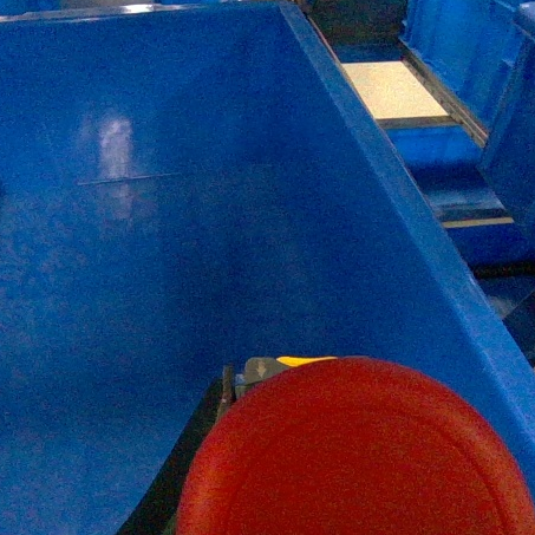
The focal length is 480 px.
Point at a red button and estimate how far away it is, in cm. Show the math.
Position in the image: (359, 470)
Endpoints: (194, 460), (514, 460)
Size in pixels = 514 - 194 = 320 px
Physical size ≈ 4.2 cm
Depth = focal length * physical size / size in pixels = 480 * 4.2 / 320 = 6.3 cm
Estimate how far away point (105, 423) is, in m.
0.345
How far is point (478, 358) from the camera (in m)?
0.185
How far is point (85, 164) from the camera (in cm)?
50.6
